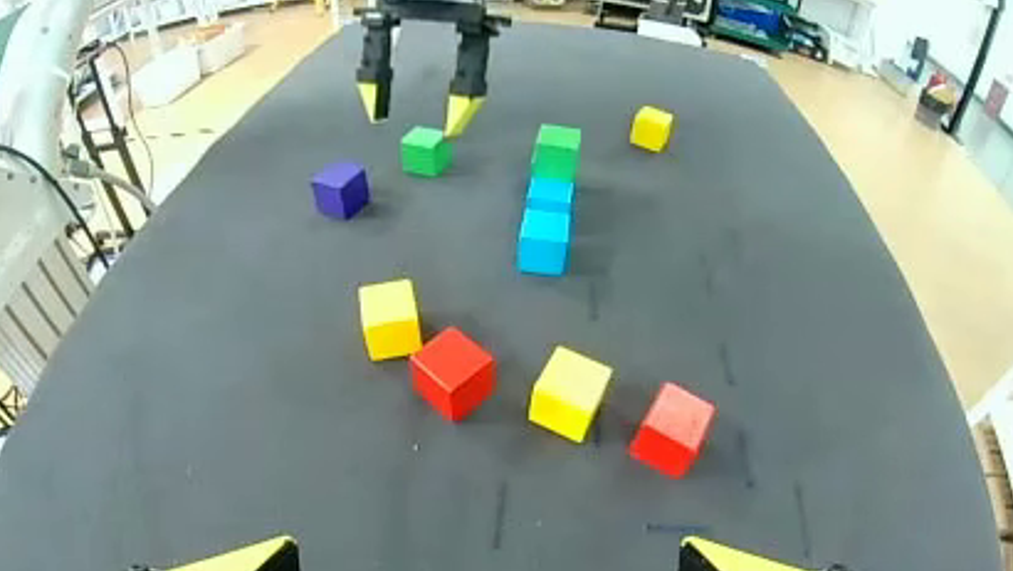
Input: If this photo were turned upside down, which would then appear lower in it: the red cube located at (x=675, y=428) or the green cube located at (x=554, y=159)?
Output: the green cube
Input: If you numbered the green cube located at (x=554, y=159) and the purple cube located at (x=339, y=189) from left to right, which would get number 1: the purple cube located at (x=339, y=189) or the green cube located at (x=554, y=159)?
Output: the purple cube
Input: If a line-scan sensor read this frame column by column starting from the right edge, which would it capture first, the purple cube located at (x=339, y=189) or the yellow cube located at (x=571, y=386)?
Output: the yellow cube
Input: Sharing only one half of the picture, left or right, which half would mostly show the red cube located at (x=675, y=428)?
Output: right
